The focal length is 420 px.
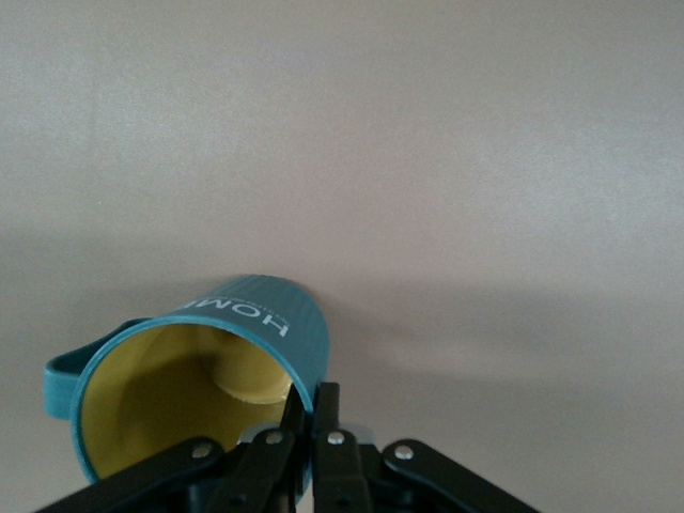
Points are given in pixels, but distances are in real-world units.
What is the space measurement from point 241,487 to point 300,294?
134 millimetres

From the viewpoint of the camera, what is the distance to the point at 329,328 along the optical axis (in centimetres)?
23.5

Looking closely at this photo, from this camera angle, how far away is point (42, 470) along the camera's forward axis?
0.239 metres

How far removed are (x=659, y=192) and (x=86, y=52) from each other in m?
0.321

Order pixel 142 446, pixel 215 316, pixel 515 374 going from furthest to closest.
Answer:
pixel 515 374 → pixel 142 446 → pixel 215 316

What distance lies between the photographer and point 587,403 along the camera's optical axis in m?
0.247

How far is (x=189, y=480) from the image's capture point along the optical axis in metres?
0.101

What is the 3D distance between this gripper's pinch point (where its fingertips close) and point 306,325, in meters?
0.038

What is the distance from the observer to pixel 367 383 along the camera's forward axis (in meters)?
0.240

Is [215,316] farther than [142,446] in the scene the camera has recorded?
No

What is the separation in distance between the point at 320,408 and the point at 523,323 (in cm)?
15.1

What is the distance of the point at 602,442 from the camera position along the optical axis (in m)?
0.251

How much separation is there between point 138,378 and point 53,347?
0.309 ft

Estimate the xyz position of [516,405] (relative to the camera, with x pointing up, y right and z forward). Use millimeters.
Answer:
(-88, 103, 245)

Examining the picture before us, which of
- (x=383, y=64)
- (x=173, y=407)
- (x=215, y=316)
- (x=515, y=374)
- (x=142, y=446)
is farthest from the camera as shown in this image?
(x=515, y=374)

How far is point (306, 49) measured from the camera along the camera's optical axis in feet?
0.708

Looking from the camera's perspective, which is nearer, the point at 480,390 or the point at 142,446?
the point at 142,446

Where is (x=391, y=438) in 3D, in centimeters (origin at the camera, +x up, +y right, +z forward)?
(-10.7, 2.8, 24.5)

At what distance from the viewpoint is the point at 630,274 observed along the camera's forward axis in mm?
238

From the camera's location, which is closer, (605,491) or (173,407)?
(173,407)

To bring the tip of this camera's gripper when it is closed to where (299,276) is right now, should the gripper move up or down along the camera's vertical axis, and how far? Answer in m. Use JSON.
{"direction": "up", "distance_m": 0.050}

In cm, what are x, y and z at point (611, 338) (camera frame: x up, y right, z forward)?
(-4.7, 15.8, 24.2)

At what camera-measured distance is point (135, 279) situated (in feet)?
0.746

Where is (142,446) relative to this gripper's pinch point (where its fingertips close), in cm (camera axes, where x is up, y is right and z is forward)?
(-1.6, -7.1, 0.1)

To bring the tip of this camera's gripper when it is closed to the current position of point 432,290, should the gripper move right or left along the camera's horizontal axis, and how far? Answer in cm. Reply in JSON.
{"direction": "right", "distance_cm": 6.0}

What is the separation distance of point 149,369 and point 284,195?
0.109m

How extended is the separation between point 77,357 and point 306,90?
0.163 m
